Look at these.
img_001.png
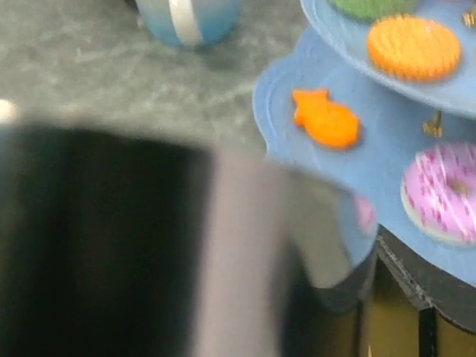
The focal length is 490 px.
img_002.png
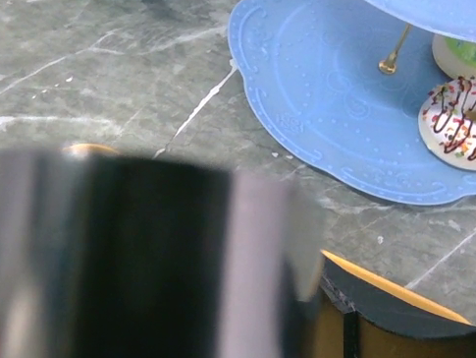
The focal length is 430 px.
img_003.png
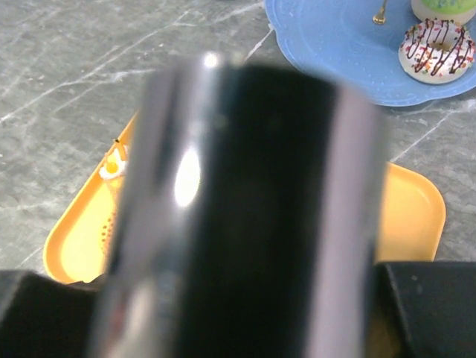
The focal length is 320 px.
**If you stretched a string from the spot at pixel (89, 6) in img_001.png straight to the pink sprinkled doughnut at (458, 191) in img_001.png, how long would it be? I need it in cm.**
Just about 36.7 cm.

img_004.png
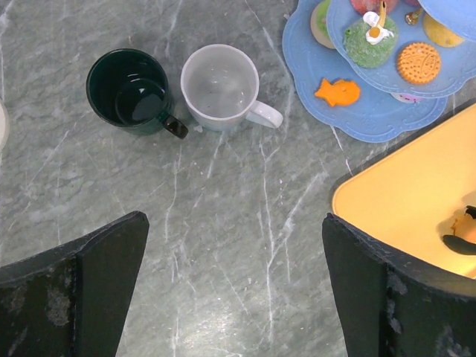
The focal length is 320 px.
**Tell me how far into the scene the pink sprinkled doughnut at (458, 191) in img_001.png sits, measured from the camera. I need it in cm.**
Depth: 28.6 cm.

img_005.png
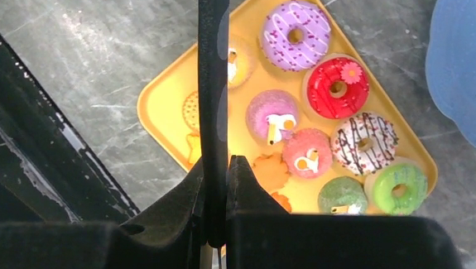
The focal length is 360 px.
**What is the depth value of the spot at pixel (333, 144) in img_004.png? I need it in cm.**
Close to 46.1 cm.

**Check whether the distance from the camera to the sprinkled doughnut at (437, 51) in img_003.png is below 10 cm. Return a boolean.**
false

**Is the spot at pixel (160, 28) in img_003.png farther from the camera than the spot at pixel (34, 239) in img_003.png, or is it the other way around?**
The spot at pixel (160, 28) in img_003.png is the farther one.

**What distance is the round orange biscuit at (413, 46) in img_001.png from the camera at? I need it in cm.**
Somewhere near 24.1 cm.

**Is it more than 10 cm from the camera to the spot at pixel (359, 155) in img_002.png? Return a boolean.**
true

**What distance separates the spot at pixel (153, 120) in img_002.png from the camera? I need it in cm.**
It's 32.2 cm away.

